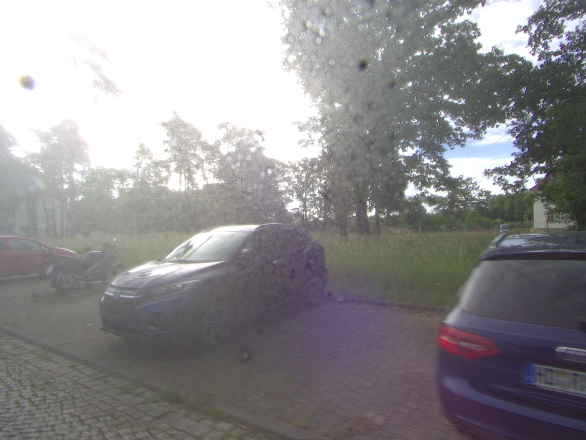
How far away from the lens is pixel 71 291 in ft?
31.3

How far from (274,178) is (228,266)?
189 ft

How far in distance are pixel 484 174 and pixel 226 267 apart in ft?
60.8

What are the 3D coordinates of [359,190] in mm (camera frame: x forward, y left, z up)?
(28570, -5264, 2273)

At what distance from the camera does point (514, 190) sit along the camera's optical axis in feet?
55.7

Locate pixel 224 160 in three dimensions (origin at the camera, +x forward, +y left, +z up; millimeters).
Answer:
(63954, 12082, 10093)

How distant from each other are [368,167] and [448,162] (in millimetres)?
5758

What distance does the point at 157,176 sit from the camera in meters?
80.5

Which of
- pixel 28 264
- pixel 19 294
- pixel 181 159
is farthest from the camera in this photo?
pixel 181 159

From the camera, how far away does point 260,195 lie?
60295 mm

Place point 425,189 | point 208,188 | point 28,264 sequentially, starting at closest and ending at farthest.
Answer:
point 28,264, point 425,189, point 208,188

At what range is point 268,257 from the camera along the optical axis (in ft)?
18.6

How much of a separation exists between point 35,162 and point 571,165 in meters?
94.9

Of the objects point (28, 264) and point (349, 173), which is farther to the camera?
point (349, 173)

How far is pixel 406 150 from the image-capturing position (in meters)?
33.7

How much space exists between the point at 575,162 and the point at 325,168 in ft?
97.4

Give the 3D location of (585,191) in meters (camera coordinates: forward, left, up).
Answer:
(34.92, -28.76, 2.64)

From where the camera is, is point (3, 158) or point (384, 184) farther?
point (3, 158)

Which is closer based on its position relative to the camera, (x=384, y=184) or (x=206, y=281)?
(x=206, y=281)

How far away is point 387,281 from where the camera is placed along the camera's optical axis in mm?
7462

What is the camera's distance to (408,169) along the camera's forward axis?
93.0 feet

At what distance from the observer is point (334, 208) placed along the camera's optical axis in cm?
2876

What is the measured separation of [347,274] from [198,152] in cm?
5944
